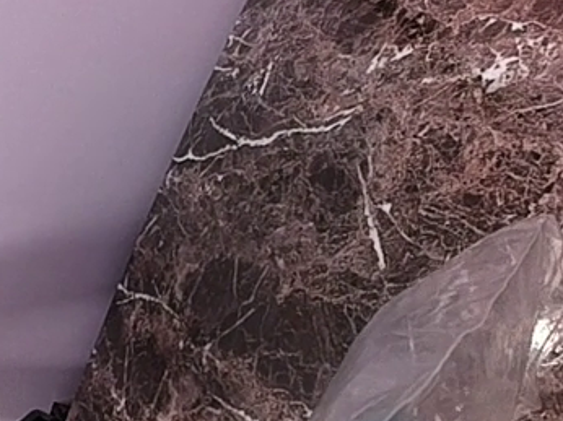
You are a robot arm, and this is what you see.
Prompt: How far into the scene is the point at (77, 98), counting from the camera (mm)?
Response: 606 mm

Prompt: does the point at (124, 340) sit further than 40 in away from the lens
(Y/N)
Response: N

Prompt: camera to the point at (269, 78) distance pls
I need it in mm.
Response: 535 mm

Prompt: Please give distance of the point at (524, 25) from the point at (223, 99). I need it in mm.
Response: 348 mm

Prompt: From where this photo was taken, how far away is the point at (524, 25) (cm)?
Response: 31.6 cm

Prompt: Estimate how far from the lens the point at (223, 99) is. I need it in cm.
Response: 59.1 cm

